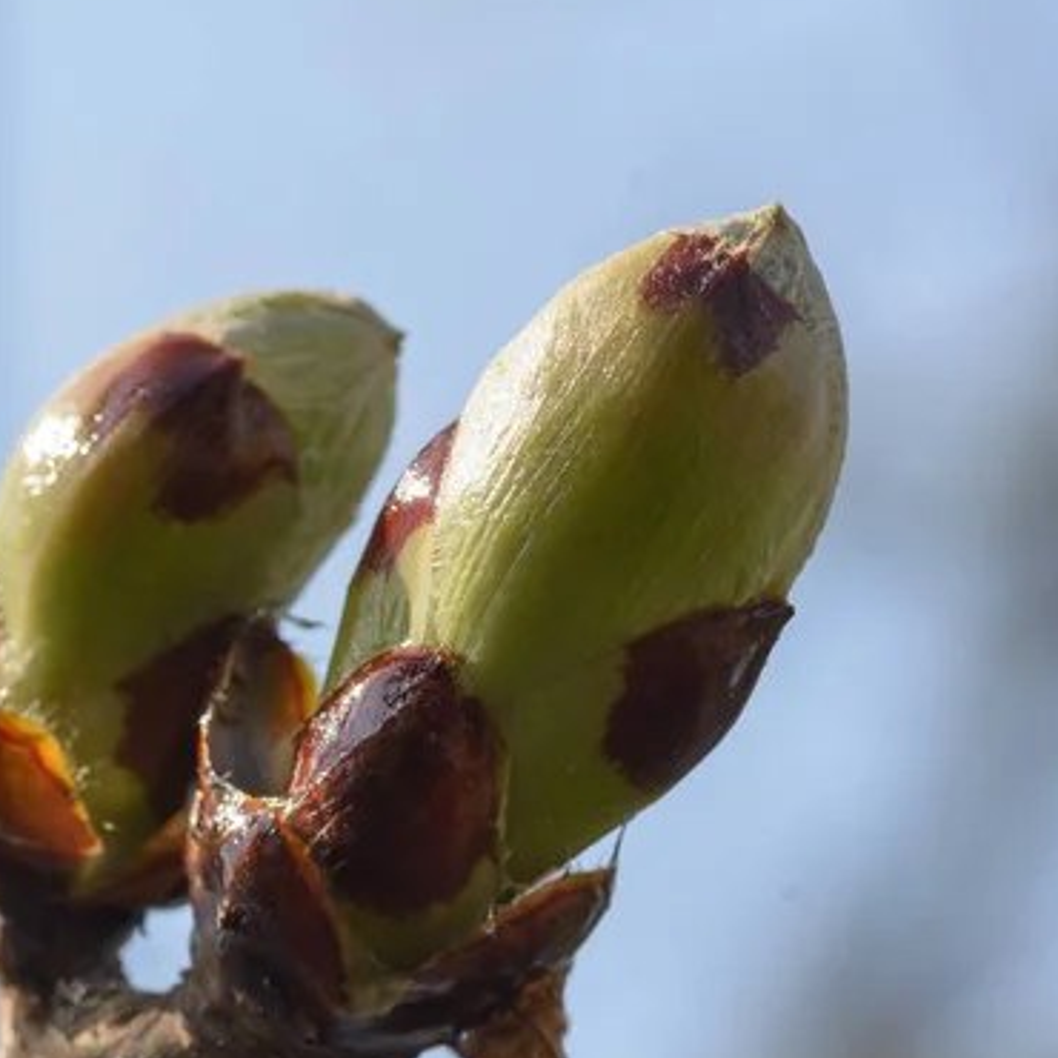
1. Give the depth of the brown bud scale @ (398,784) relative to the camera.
107 mm
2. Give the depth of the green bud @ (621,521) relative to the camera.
104 mm
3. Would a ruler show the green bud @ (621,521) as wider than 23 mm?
no
